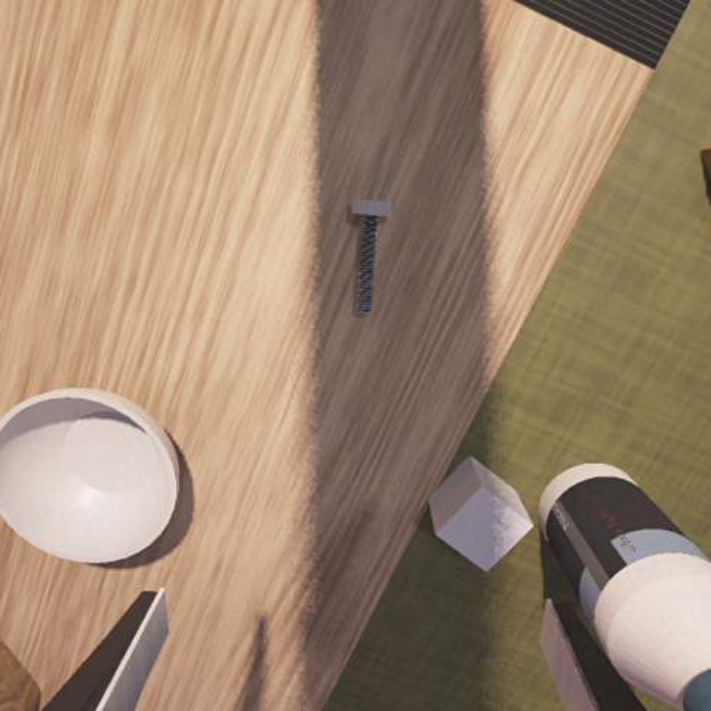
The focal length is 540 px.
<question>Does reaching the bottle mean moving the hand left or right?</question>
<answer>right</answer>
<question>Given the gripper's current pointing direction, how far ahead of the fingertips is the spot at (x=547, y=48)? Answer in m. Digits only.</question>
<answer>0.166</answer>
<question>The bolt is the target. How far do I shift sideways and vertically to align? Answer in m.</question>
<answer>right 0.003, up 0.078</answer>
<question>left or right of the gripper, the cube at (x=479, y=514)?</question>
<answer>right</answer>
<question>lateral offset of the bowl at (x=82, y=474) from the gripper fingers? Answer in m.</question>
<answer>left 0.158</answer>
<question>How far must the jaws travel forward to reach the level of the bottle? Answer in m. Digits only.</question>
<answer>0.061</answer>
